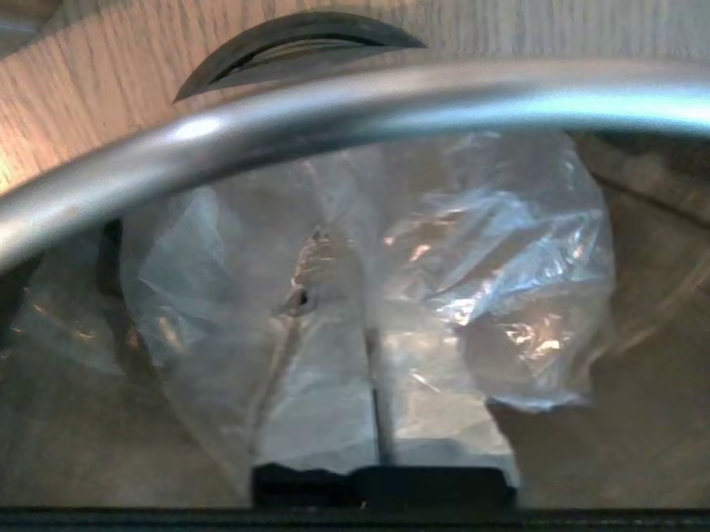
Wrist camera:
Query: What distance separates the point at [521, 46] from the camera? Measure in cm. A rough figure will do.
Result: approx. 33 centimetres
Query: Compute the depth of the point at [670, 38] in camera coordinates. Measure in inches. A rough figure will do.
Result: approx. 14 inches
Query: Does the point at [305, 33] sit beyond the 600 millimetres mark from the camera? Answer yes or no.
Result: no
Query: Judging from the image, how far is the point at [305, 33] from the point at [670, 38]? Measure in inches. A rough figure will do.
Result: approx. 10 inches
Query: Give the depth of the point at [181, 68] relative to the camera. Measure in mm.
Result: approx. 313 millimetres
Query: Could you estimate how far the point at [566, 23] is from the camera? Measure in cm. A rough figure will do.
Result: approx. 33 centimetres
